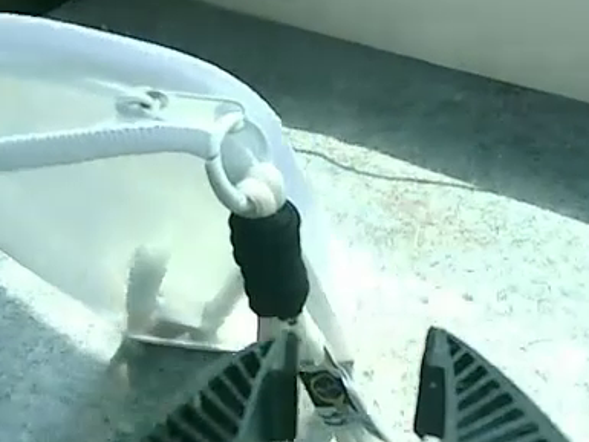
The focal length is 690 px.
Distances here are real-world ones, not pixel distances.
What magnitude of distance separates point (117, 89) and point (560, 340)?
24.5 centimetres

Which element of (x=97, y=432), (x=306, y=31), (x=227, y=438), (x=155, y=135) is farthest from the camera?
(x=306, y=31)

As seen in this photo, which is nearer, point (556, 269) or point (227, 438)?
point (227, 438)

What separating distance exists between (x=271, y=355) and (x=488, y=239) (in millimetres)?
284

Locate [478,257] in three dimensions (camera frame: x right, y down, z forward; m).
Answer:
(0.101, 0.020, 0.372)

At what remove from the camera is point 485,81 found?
504 mm

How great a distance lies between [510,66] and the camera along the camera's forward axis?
1.615 ft

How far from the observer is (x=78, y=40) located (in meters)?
0.175

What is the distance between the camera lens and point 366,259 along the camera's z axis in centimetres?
38.4

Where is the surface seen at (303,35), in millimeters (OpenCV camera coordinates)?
(8, -160, 596)

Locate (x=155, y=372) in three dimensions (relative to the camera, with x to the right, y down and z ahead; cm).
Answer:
(-6.8, 7.5, 34.8)

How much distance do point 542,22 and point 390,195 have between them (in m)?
0.163

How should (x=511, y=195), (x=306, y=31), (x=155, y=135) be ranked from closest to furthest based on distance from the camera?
1. (x=155, y=135)
2. (x=511, y=195)
3. (x=306, y=31)

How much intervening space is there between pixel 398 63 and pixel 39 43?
39.8 centimetres

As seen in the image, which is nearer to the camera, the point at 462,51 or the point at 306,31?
the point at 462,51

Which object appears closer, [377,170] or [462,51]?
[377,170]

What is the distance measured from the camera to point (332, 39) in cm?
58.6

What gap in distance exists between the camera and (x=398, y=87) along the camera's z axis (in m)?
0.514

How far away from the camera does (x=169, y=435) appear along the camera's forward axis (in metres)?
0.099

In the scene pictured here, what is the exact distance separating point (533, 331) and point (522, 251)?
55mm

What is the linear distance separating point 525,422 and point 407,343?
242 millimetres

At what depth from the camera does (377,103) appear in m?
0.502

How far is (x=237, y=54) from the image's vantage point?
1.926 ft
